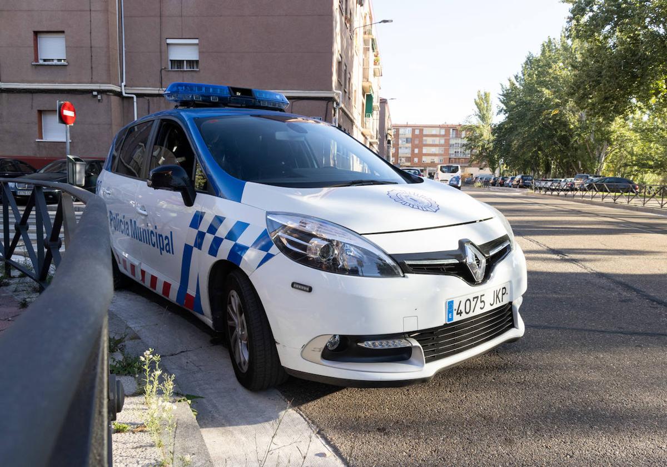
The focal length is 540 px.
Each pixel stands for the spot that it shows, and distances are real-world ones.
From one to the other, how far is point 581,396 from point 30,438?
305 centimetres

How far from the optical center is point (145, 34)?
20.2 meters

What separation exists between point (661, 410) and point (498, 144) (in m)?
54.9

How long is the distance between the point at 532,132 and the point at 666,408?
49163mm

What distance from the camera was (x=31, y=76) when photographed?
19781 millimetres

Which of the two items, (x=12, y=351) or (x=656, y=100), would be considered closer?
(x=12, y=351)

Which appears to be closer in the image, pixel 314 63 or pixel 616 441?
pixel 616 441

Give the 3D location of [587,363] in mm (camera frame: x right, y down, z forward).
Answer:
(1606, 820, 3410)

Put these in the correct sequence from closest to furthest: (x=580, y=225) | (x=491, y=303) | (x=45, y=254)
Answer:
(x=491, y=303)
(x=45, y=254)
(x=580, y=225)

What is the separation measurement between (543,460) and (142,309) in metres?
3.30

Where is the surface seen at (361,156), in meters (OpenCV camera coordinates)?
(0.22, -0.60, 4.18)

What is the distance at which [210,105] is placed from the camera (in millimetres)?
4941

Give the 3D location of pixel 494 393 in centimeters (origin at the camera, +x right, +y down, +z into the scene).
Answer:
(89, 88, 297)

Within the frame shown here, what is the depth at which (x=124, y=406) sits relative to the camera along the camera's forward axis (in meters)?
2.53

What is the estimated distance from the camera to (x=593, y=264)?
6.90m

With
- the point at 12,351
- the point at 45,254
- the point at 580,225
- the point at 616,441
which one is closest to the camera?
the point at 12,351

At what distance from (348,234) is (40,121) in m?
20.9

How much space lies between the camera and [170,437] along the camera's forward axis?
2.25m

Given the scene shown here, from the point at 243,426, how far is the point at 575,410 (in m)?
1.69

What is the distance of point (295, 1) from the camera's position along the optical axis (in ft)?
65.7

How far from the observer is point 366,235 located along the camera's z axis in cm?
264

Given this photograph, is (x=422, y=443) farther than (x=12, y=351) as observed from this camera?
Yes

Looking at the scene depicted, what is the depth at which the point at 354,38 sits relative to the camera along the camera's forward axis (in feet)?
99.6
